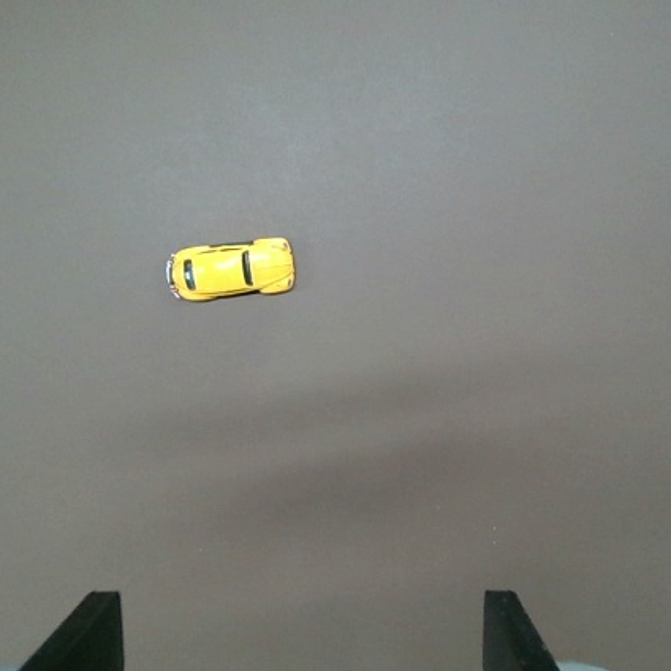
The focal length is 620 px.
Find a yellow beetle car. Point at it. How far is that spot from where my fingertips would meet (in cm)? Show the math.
Where the fingertips would meet: at (305, 601), depth ≈ 16.4 cm
Yellow beetle car: at (214, 271), depth ≈ 52.2 cm
Ahead = object depth - fingertip depth = 52.2 - 16.4 = 35.8 cm
Right of the fingertips ≈ -10.0 cm
Down from the fingertips ≈ -14.6 cm
Straight-line distance = √(ahead² + right² + down²) = √(35.8² + (-10.0)² + (-14.6)²) = 39.9 cm
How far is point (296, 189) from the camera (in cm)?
54.1
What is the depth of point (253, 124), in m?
0.529
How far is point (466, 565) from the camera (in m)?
0.614
